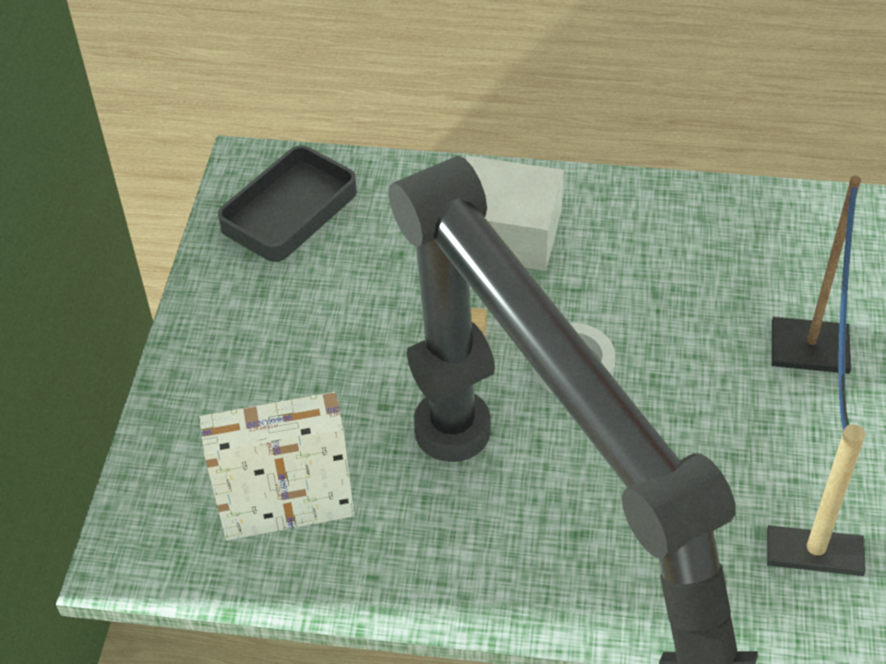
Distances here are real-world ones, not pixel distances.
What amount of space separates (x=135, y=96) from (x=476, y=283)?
2.15m

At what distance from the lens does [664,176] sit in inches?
84.70

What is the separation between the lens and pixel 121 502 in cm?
179.9

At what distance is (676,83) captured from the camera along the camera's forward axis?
3428 mm

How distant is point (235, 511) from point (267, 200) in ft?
1.91

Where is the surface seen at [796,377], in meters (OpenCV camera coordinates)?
(0.466, 0.060, 1.902)

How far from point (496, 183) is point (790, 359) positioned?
47.2cm

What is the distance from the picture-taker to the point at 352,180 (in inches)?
83.26

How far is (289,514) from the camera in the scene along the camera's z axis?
1.74m

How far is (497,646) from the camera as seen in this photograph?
5.445 ft

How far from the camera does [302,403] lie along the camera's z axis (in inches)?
65.41

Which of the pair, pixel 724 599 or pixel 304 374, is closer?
pixel 724 599

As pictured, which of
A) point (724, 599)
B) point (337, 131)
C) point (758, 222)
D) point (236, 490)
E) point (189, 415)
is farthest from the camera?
point (337, 131)

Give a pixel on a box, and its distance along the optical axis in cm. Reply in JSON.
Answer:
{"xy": [278, 465], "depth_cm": 166.4}

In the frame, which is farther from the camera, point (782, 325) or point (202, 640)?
point (202, 640)

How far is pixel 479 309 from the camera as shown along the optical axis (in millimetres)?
1940

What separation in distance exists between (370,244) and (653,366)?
448 millimetres

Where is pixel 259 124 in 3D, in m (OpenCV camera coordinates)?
(-0.427, -0.485, 3.367)
